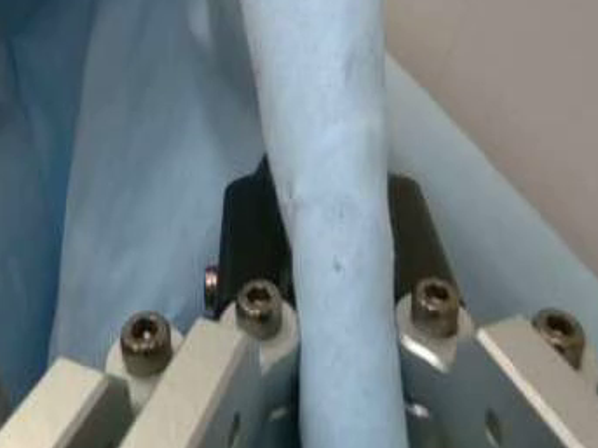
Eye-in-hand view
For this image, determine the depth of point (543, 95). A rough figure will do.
around 0.68 m
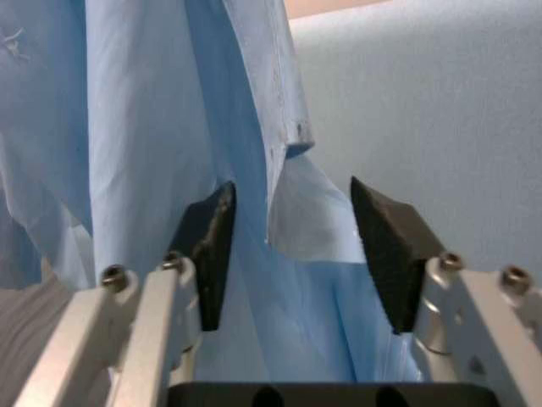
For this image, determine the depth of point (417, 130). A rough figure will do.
around 0.45 m
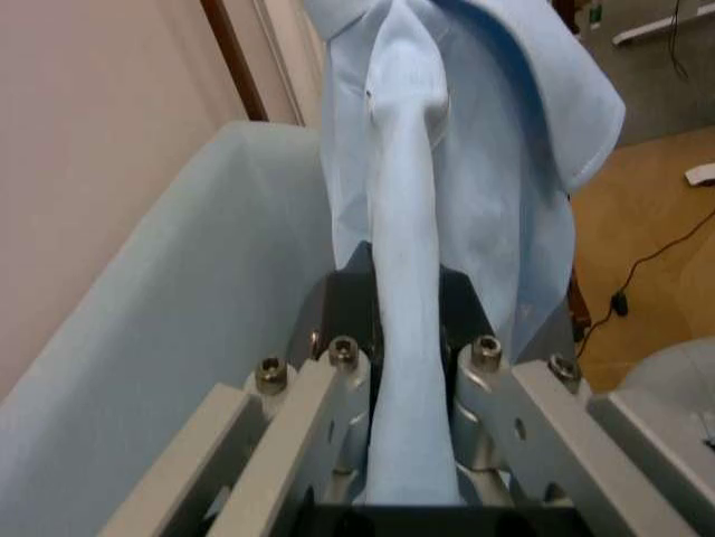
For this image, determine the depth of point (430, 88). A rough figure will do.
around 0.14 m
